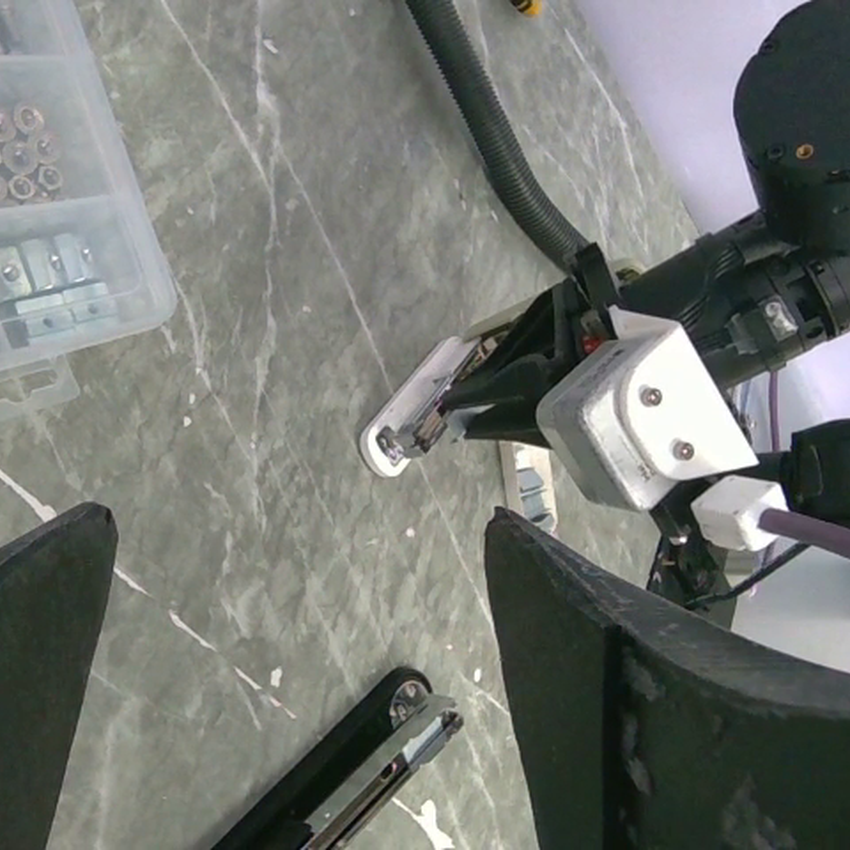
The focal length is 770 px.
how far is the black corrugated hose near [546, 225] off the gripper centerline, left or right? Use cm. 15.1 centimetres right, approximately.
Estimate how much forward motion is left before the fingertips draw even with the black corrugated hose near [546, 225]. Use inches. Around 14.0 inches forward.
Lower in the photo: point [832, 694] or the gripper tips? Point [832, 694] is lower in the photo.
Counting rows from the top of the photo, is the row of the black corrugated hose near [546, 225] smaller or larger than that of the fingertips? The row number is smaller for the black corrugated hose near [546, 225].
